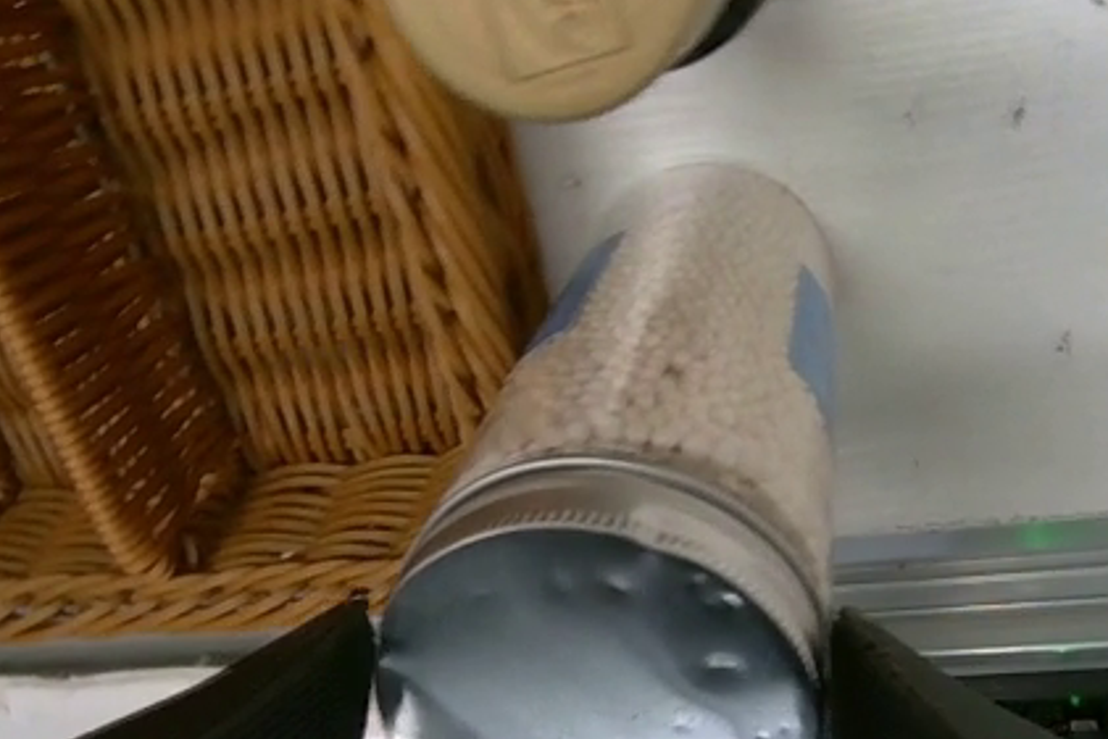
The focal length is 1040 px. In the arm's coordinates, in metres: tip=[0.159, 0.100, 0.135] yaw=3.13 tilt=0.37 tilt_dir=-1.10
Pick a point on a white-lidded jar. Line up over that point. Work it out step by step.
White-lidded jar: at (604, 629)
Spot straight below the gripper: (599, 629)
Gap right in the picture ≈ 0.006 m
Gap up in the picture ≈ 0.018 m
Picture right, in the arm's axes = (cos(yaw), sin(yaw)) = (cos(3.13), sin(3.13)) = (-1.000, 0.012)
Picture up, in the arm's axes = (-sin(yaw), cos(yaw)) = (-0.012, -1.000)
Move = gap right * picture right + gap up * picture up = 0.006 * (-1.000, 0.012) + 0.018 * (-0.012, -1.000) = (-0.006, -0.018) m
New position = tip + move = (0.159, 0.100) + (-0.006, -0.018) = (0.153, 0.082) m
Length of the move = sqrt((-0.006)^2 + (-0.018)^2) = 0.019 m
Lined up to begin with (within 0.02 m)? 0.019 < 0.02, so yes
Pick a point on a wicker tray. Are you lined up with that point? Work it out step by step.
Wicker tray: at (217, 256)
Spot straight below the gripper: (599, 629)
Gap right in the picture ≈ -0.124 m
Gap up in the picture ≈ 0.011 m
Picture right, in the arm's axes = (cos(yaw), sin(yaw)) = (cos(3.13), sin(3.13)) = (-1.000, 0.012)
Picture up, in the arm's axes = (-sin(yaw), cos(yaw)) = (-0.012, -1.000)
Move = gap right * picture right + gap up * picture up = -0.124 * (-1.000, 0.012) + 0.011 * (-0.012, -1.000) = (0.124, -0.012) m
New position = tip + move = (0.159, 0.100) + (0.124, -0.012) = (0.283, 0.088) m
Length of the move = sqrt(0.124^2 + (-0.012)^2) = 0.125 m
Lined up (within 0.02 m)? 0.125 >= 0.02, so no
